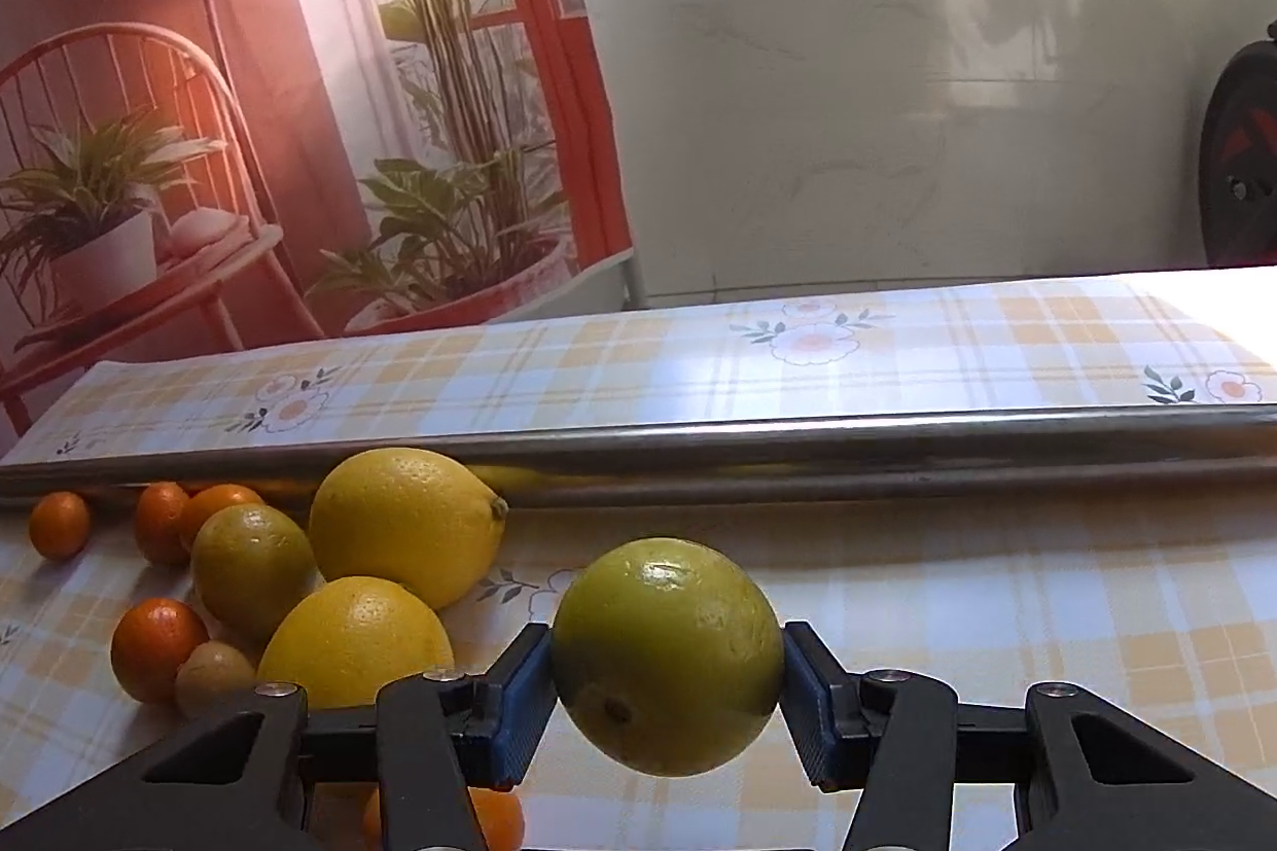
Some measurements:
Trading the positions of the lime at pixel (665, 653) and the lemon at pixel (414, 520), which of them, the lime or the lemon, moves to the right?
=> the lemon
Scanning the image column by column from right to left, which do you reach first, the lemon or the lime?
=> the lime
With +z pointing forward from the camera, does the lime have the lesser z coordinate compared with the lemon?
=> yes
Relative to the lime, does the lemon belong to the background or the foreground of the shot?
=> the background
